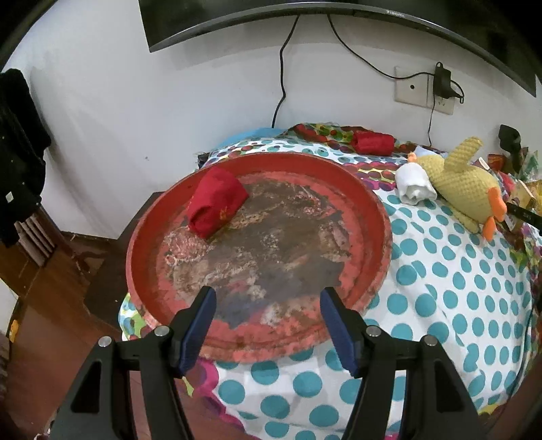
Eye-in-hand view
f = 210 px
Operator: Which is nearer to the camera, would you say: point (x=294, y=119) or the red tray seen at (x=372, y=216)?
Robot: The red tray seen at (x=372, y=216).
Operator: depth check: point (x=324, y=118) beyond point (x=122, y=140)? Yes or no?
Robot: No.
Operator: Depth estimate for point (x=197, y=370), please. (Unit: m) Round it.
Robot: 0.15 m.
Operator: Point (x=92, y=245) is how far from the camera in m? Round it.
Robot: 1.21 m.
Operator: please estimate depth for point (x=121, y=318)
(Unit: m) Round it.
Robot: 0.20 m.
Operator: The red tray seen at (x=372, y=216) from point (x=197, y=370), distance in m? Round it.
Robot: 0.25 m.
